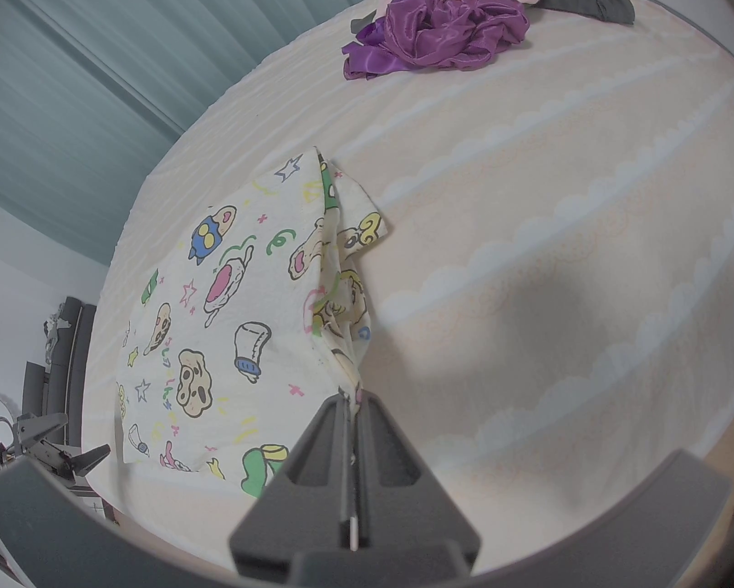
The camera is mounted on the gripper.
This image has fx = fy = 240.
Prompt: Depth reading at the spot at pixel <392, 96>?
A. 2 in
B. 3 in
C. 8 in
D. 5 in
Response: C. 8 in

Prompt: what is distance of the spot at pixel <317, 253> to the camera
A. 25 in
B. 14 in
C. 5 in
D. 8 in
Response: C. 5 in

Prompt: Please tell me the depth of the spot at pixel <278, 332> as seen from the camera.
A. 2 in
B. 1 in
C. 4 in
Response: C. 4 in

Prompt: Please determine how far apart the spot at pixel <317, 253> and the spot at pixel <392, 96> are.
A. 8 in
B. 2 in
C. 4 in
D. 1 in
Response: A. 8 in

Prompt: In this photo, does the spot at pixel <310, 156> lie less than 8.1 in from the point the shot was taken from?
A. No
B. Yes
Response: B. Yes

